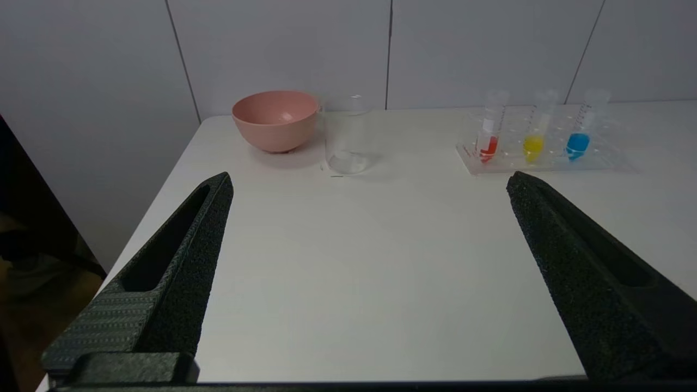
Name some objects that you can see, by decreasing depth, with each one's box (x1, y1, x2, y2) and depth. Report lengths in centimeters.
clear glass beaker: [322, 95, 373, 175], 66.0 cm
pink bowl: [232, 90, 318, 152], 65.9 cm
clear test tube rack: [456, 105, 626, 175], 58.2 cm
clear plastic test tube: [523, 90, 558, 163], 54.1 cm
clear plastic test tube: [566, 89, 610, 162], 50.5 cm

